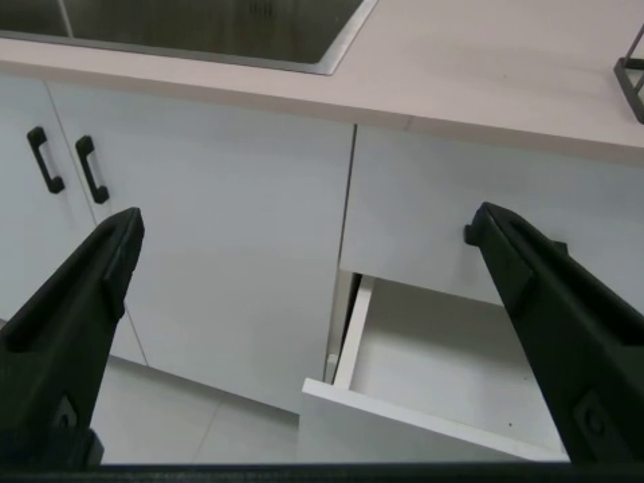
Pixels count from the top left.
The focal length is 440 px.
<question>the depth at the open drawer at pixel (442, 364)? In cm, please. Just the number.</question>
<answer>69.5</answer>
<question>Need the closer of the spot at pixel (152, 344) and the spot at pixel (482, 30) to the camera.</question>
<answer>spot at pixel (482, 30)</answer>
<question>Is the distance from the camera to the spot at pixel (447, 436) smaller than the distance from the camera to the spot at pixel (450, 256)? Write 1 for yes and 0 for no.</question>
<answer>1</answer>
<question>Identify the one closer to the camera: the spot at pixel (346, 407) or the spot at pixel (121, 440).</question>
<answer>spot at pixel (346, 407)</answer>
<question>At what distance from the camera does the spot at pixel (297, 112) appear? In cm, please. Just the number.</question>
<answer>43.8</answer>
